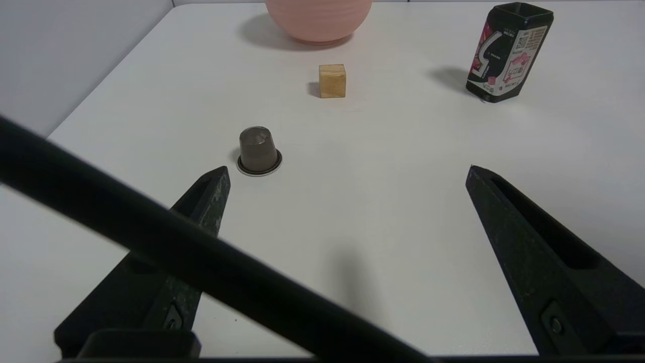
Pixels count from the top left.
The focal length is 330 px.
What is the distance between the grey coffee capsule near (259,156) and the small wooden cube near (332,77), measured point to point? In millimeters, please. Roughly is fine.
Approximately 123 millimetres
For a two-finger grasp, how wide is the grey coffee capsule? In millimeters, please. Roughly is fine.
Approximately 29 millimetres
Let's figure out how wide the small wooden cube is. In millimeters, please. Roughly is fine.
Approximately 26 millimetres
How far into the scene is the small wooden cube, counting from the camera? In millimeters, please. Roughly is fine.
Approximately 314 millimetres
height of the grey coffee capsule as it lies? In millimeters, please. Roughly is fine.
Approximately 28 millimetres
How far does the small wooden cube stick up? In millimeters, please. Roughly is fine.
Approximately 26 millimetres
